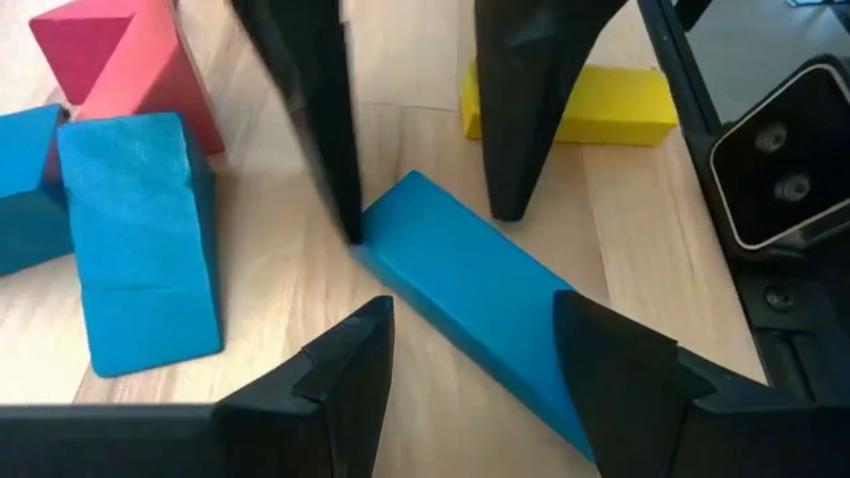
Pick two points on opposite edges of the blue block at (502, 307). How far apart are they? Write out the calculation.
Real span ≈ 3.2 cm
Edge pixels: (464, 352), (540, 264)
Span in pixels = √((540 - 464)² + (352 - 264)²) = 116 px
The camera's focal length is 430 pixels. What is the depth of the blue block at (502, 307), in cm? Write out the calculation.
Distance from the camera = focal length × real span / span in pixels = 430 × 3.2 / 116 = 11.9 cm
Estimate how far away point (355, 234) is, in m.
0.119
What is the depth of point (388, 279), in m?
0.121
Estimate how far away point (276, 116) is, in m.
0.148
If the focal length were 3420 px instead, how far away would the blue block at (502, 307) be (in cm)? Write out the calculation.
Distance from the camera = focal length × real span / span in pixels = 3420 × 3.2 / 116 = 94.3 cm
